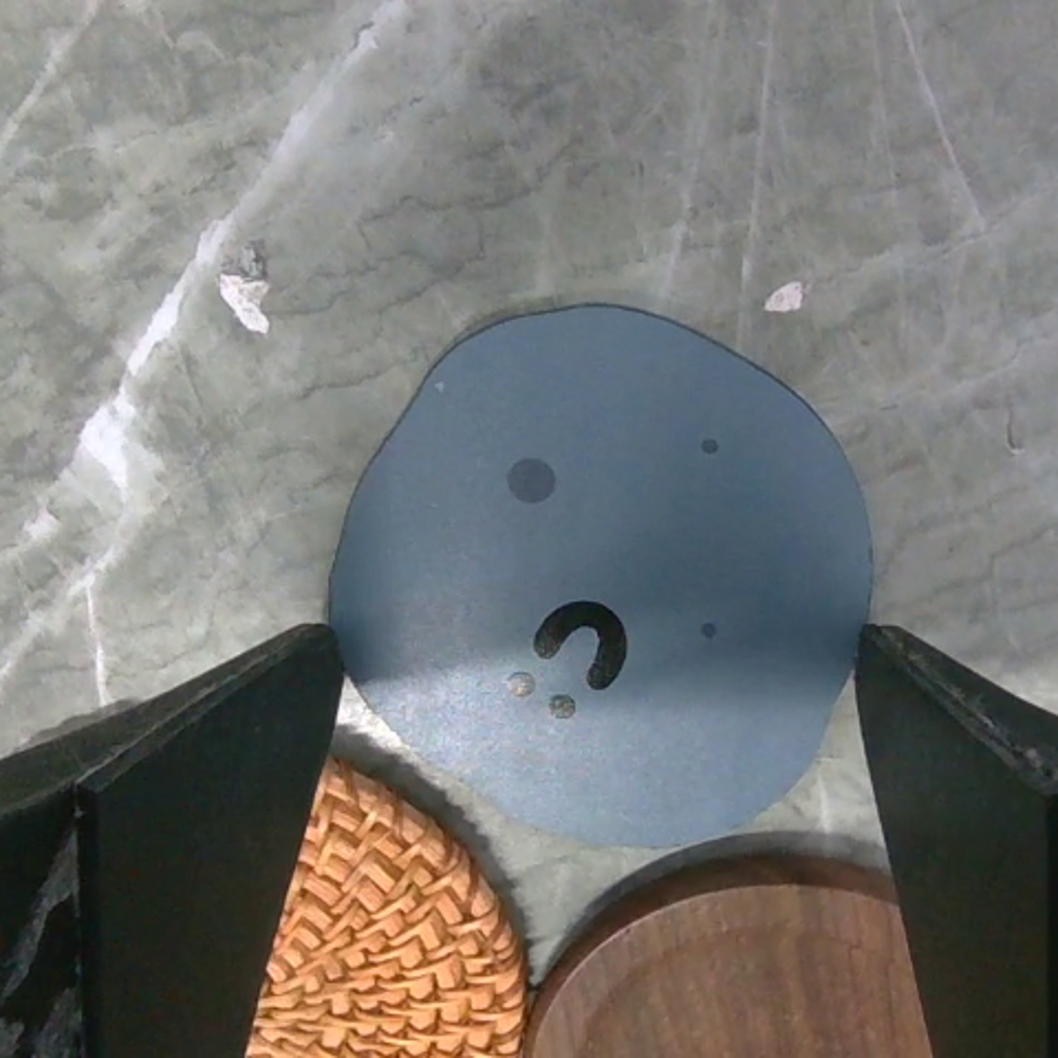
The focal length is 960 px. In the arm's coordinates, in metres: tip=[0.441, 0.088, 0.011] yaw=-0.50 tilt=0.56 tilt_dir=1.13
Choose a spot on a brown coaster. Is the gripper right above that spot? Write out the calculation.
Brown coaster: pixel (741, 964)
Spot straight below the gripper: (596, 640)
Error right in the picture ≈ 0.025 m
Error up in the picture ≈ -0.062 m
Picture right, in the arm's axes = (cos(yaw), sin(yaw)) = (cos(-0.50), sin(-0.50)) = (0.878, -0.479)
Picture up, in the arm's axes = (-sin(yaw), cos(yaw)) = (0.479, 0.878)
Move = error right * picture right + error up * picture up = 0.025 * (0.878, -0.479) + (-0.062) * (0.479, 0.878) = (-0.008, -0.066) m
Target = tip + move = (0.441, 0.088) + (-0.008, -0.066) = (0.433, 0.022) m
Distance to move = sqrt((-0.008)^2 + (-0.066)^2) = 0.066 m
Lined up (within 0.02 m)? 0.066 >= 0.02, so no
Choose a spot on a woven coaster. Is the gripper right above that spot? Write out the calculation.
Woven coaster: pixel (397, 953)
Spot straight below the gripper: (596, 640)
Error right in the picture ≈ -0.035 m
Error up in the picture ≈ -0.058 m
Picture right, in the arm's axes = (cos(yaw), sin(yaw)) = (cos(-0.50), sin(-0.50)) = (0.878, -0.479)
Picture up, in the arm's axes = (-sin(yaw), cos(yaw)) = (0.479, 0.878)
Move = error right * picture right + error up * picture up = -0.035 * (0.878, -0.479) + (-0.058) * (0.479, 0.878) = (-0.059, -0.034) m
Target = tip + move = (0.441, 0.088) + (-0.059, -0.034) = (0.382, 0.054) m
Distance to move = sqrt((-0.059)^2 + (-0.034)^2) = 0.068 m
Lined up (within 0.02 m)? 0.068 >= 0.02, so no
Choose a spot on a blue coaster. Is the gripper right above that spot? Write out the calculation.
Blue coaster: pixel (605, 574)
Spot straight below the gripper: (596, 640)
Error right in the picture ≈ 0.001 m
Error up in the picture ≈ 0.012 m
Picture right, in the arm's axes = (cos(yaw), sin(yaw)) = (cos(-0.50), sin(-0.50)) = (0.878, -0.479)
Picture up, in the arm's axes = (-sin(yaw), cos(yaw)) = (0.479, 0.878)
Move = error right * picture right + error up * picture up = 0.001 * (0.878, -0.479) + 0.012 * (0.479, 0.878) = (0.007, 0.010) m
Target = tip + move = (0.441, 0.088) + (0.007, 0.010) = (0.448, 0.098) m
Distance to move = sqrt(0.007^2 + 0.010^2) = 0.012 m
Lined up (within 0.02 m)? 0.012 < 0.02, so yes
